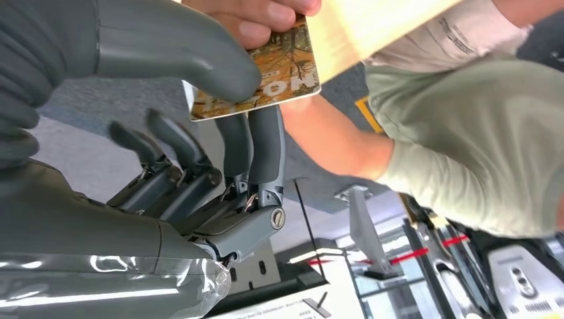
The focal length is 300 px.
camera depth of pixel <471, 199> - 17.2 inches
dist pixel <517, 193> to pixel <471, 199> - 2.9 inches
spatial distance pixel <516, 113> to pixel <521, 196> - 4.9 inches
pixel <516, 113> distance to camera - 17.6 inches
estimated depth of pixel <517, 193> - 17.4 inches
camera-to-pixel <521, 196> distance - 17.3 inches
